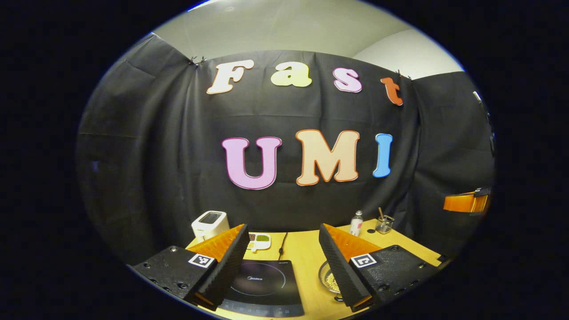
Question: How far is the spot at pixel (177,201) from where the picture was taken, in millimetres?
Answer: Roughly 642 mm from the viewpoint.

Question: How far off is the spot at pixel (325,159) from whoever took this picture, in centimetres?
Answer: Maybe 67.7 cm.

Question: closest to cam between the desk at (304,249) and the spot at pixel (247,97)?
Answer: The desk at (304,249) is the nearer one.

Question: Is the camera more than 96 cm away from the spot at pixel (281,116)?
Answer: no

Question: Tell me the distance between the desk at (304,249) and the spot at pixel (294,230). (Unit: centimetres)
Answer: Looks like 16.5 cm.

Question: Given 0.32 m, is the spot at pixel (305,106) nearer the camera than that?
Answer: no

